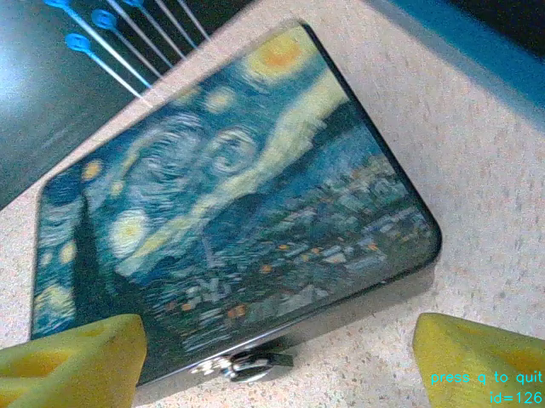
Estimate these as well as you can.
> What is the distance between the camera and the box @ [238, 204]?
about 18.0 centimeters
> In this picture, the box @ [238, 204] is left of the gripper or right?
left
